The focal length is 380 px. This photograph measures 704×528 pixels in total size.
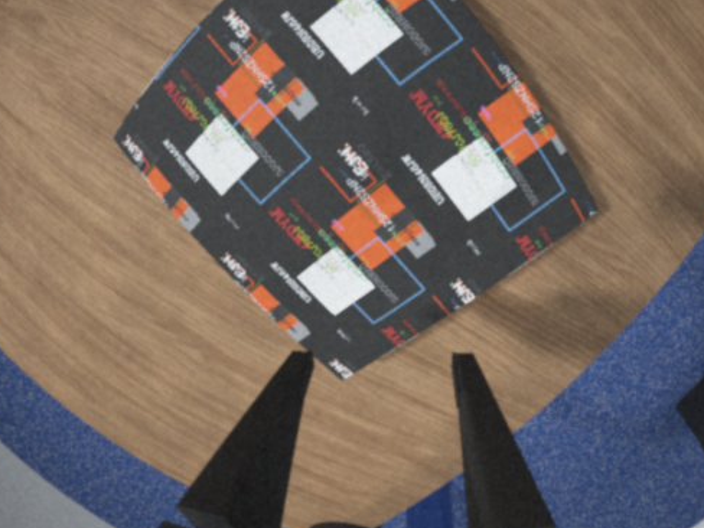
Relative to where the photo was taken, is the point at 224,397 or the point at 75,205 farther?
the point at 224,397

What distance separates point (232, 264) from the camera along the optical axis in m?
0.19

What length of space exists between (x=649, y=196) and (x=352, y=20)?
0.20 meters

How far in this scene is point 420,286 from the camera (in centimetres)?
18.4

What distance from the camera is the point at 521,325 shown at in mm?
223

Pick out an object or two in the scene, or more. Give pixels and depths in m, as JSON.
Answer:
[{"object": "box", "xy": [354, 143], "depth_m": 0.158}]

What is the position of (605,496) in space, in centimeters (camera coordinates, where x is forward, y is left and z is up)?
(157.6, -143.1, -142.7)

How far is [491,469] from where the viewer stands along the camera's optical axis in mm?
68

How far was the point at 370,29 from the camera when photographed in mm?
135

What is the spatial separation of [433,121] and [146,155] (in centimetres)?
14.4

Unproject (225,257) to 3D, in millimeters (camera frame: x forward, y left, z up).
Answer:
(191, 66, 3)

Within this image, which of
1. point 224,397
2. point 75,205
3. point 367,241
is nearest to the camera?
point 367,241

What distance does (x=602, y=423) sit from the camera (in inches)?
50.41

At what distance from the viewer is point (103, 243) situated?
0.24 m

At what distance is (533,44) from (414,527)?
5.953ft

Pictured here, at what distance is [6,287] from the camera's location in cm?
28.2

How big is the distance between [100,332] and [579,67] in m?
0.40

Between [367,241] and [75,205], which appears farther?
[75,205]
